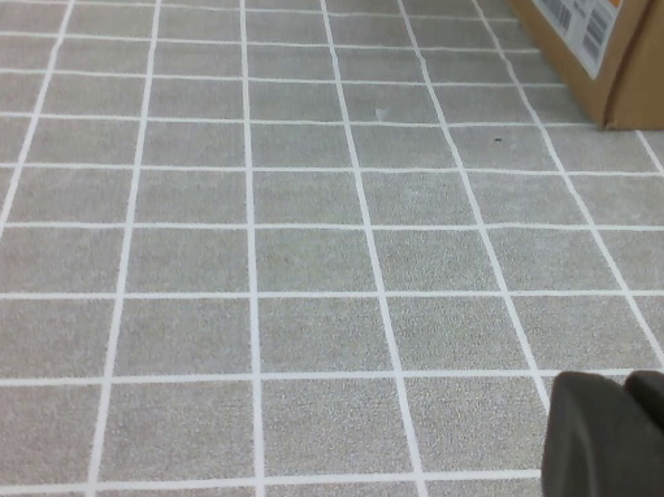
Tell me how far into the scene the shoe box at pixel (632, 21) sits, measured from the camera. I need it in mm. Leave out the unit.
367
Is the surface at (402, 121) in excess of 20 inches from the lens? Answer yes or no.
no
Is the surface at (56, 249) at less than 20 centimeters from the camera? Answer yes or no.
no
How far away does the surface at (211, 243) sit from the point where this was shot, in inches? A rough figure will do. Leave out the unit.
12
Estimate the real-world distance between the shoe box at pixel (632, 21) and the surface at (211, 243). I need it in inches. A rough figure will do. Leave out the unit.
9
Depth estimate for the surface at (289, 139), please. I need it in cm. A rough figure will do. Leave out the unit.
37
